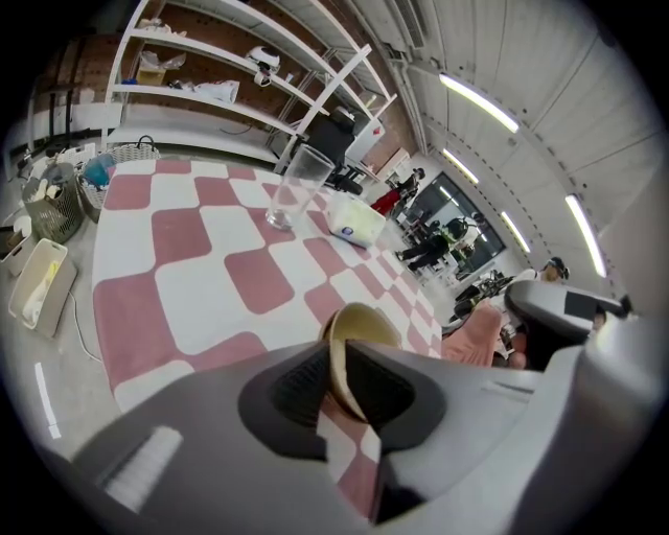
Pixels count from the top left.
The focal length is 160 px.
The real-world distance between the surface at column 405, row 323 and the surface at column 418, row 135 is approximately 17.7 ft.
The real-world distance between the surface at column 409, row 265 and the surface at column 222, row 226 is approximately 9.8 ft.
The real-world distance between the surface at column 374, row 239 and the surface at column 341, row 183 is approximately 6.1 ft.
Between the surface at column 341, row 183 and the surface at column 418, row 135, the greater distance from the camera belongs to the surface at column 418, row 135.
